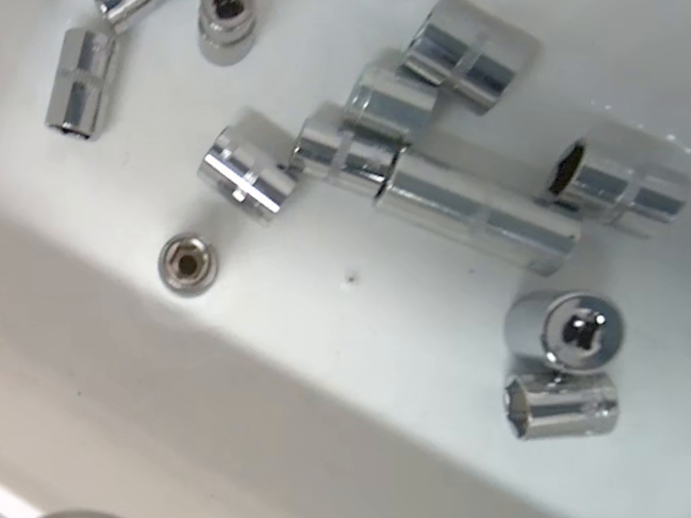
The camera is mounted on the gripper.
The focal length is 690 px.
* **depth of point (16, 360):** 19.1 cm.
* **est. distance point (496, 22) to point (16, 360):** 15.6 cm.
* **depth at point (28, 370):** 19.2 cm.
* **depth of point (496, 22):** 21.4 cm.
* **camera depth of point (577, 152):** 21.7 cm.
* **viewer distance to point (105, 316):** 19.9 cm.
